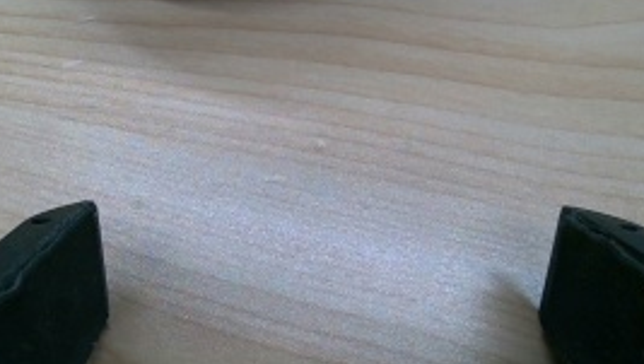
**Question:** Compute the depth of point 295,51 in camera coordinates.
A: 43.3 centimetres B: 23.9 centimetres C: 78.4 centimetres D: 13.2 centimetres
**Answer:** D

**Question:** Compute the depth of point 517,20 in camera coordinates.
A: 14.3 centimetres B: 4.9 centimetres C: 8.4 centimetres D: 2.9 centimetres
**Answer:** A

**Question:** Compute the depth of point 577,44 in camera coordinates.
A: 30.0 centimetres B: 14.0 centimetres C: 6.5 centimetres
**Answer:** B

